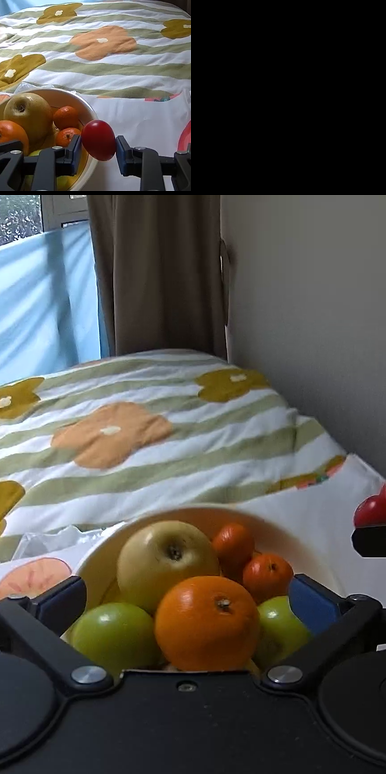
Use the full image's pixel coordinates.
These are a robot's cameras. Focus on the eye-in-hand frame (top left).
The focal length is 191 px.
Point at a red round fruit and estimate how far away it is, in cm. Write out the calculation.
Location: (99, 139)
Edges: (87, 122), (111, 158)
Size in pixels = √((111 - 87)² + (158 - 122)²) = 43 px
Physical size ≈ 3.1 cm
Distance = focal length × physical size / size in pixels = 191 × 3.1 / 43 = 13.8 cm
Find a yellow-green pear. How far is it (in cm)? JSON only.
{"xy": [28, 114], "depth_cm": 23.6}
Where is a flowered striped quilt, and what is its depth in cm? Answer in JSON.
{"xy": [94, 45], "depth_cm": 78.2}
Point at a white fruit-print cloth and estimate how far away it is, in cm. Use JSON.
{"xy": [146, 116], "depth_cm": 28.5}
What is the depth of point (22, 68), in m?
0.73
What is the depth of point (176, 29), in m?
0.80
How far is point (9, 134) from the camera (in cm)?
19.0
